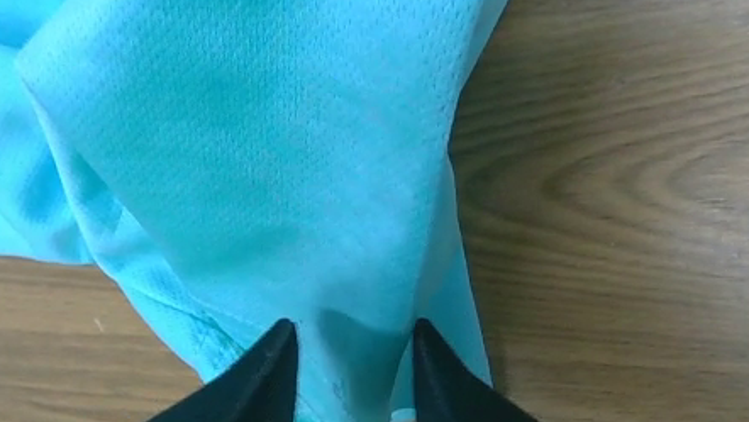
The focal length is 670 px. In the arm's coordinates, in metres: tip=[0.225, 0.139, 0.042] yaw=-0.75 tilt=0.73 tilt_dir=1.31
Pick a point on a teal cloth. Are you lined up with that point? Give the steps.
Teal cloth: at (173, 63)
Spot straight below the gripper: (352, 333)
Error right in the image ≈ -0.021 m
Error up in the image ≈ 0.057 m
Image right, in the arm's axes = (cos(yaw), sin(yaw)) = (cos(-0.75), sin(-0.75)) = (0.732, -0.682)
Image up, in the arm's axes = (-sin(yaw), cos(yaw)) = (0.682, 0.732)
Move = error right × image right + error up × image up = -0.021 × (0.732, -0.682) + 0.057 × (0.682, 0.732) = (0.024, 0.056) m
New position = tip + move = (0.225, 0.139) + (0.024, 0.056) = (0.249, 0.195) m
Length of the move = √(0.024² + 0.056²) = 0.061 m
Lined up (within 0.02 m)? 0.061 ≥ 0.02, so no
